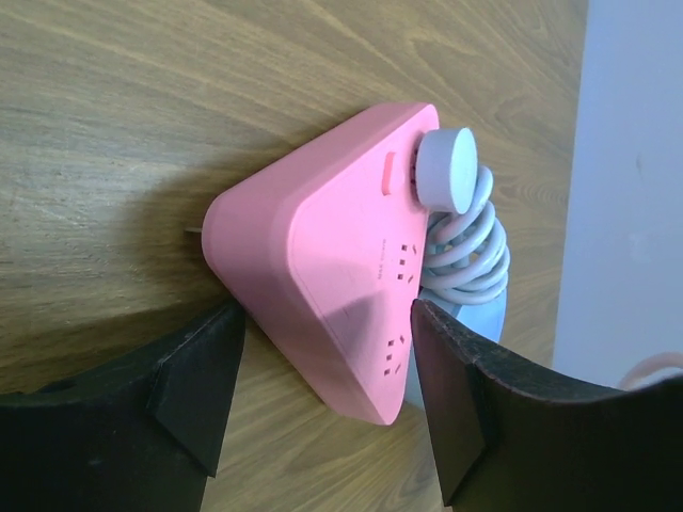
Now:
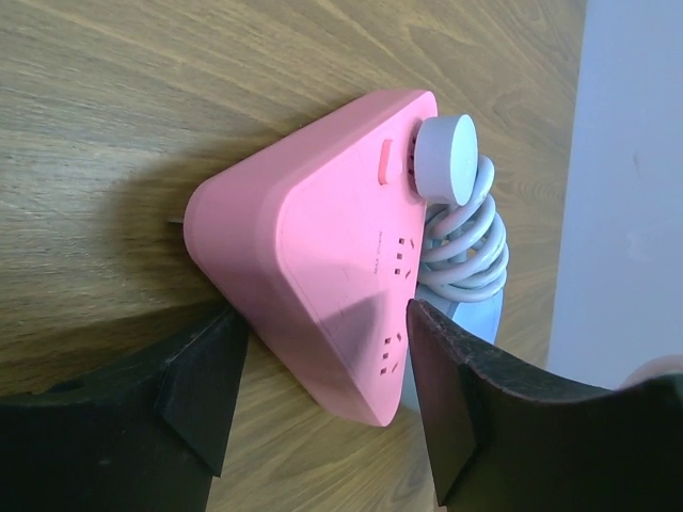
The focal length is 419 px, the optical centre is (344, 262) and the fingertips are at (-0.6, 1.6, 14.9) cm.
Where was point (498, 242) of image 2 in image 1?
[498, 247]
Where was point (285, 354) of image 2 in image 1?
[293, 355]
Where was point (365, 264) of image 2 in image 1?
[370, 270]
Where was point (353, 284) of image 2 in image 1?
[358, 289]
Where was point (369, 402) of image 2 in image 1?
[373, 402]
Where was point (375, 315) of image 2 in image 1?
[379, 319]
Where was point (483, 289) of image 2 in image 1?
[485, 292]
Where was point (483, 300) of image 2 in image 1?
[485, 302]
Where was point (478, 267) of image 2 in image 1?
[480, 271]
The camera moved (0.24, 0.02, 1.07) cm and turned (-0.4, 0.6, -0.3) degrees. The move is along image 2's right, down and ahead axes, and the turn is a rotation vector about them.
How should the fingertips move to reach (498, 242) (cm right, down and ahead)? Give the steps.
Same point in image 1: (498, 247)
Lens distortion: small
With the camera's turn undone = (498, 247) rotated by (0.4, -0.6, 0.3) degrees = (493, 245)
Disparity in x = 493 - 498 = -5 px, too small to triangulate
Estimated depth: about 19.5 cm
Right of the camera = (x - centre x) * depth / focal length = (498 - 344) * 19.5 / 419 = 7.2 cm
Down from the camera = (y - centre y) * depth / focal length = (242 - 262) * 19.5 / 419 = -0.9 cm
Offset = (right, down, depth) - fingertips = (7.2, -0.9, 19.5) - (-0.6, 1.6, 14.9) = (7.8, -2.5, 4.6) cm
Would the fingertips close on that exact spot? no
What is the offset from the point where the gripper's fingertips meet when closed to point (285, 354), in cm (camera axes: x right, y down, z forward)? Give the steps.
Same point in image 1: (293, 355)
Lens distortion: small
With the camera's turn undone = (293, 355) rotated by (0.4, -0.6, 0.3) degrees = (288, 352)
Disparity in x = 288 - 285 = 3 px, too small to triangulate
Estimated depth: about 14.9 cm
Right of the camera = (x - centre x) * depth / focal length = (285 - 344) * 14.9 / 419 = -2.1 cm
Down from the camera = (y - centre y) * depth / focal length = (354 - 262) * 14.9 / 419 = 3.3 cm
Offset = (right, down, depth) - fingertips = (-2.1, 3.3, 14.9) - (-0.6, 1.6, 14.9) = (-1.5, 1.7, 0.0) cm
Would the fingertips close on that exact spot? maybe
